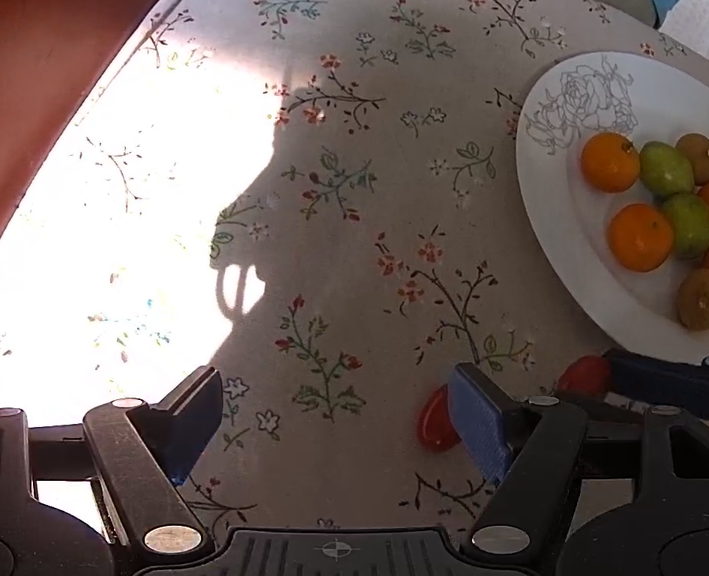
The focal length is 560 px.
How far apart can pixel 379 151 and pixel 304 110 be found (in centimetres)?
4.4

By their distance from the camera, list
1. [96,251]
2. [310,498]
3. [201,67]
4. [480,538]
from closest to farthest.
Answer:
[480,538] → [310,498] → [96,251] → [201,67]

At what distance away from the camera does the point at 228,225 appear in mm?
244

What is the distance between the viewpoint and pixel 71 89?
0.25 metres

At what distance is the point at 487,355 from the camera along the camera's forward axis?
9.22 inches

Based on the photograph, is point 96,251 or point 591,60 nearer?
point 96,251

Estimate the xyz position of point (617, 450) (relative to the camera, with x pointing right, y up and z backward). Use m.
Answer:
(0.046, -0.029, -0.088)

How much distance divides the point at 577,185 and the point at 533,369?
9.8 cm

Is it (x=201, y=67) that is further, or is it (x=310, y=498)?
(x=201, y=67)

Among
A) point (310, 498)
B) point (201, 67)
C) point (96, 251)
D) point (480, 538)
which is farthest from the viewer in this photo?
point (201, 67)

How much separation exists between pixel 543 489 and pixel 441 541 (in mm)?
20

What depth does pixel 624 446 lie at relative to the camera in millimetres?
87

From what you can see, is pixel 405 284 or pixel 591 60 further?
pixel 591 60

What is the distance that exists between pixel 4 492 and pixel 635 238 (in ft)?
0.83

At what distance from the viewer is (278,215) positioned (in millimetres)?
249

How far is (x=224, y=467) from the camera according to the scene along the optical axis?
20.4 centimetres

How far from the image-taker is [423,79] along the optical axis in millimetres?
287

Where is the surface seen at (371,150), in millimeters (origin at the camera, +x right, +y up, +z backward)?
(8, 67, -267)

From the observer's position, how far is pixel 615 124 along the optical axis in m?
0.29

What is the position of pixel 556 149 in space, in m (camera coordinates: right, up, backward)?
(0.103, 0.069, -0.266)

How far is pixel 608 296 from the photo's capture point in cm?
23.8

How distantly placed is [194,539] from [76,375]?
0.17 metres

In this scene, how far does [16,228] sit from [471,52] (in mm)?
262
